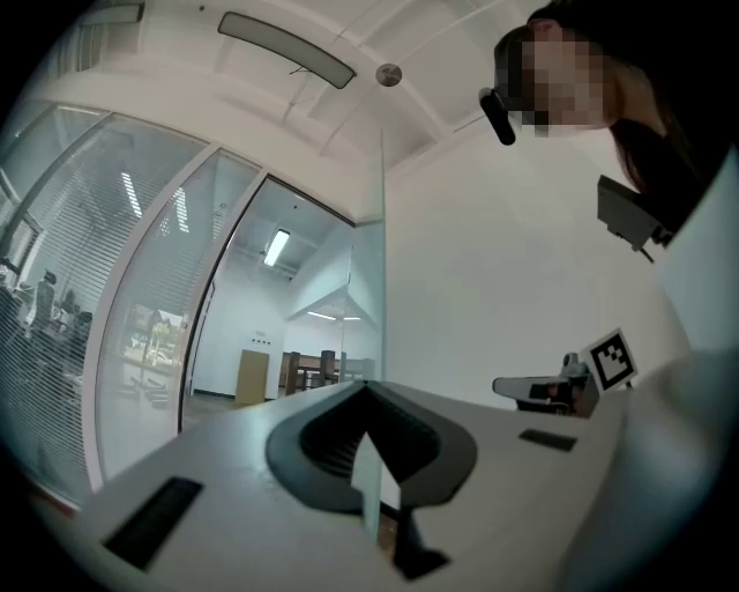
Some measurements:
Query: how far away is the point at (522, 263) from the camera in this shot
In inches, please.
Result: 29.0
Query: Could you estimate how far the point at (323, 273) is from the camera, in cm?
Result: 312.9
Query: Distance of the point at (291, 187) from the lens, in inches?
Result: 46.3
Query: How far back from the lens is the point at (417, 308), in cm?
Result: 118.2
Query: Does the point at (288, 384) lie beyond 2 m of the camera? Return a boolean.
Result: True
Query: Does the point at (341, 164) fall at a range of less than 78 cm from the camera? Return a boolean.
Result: False
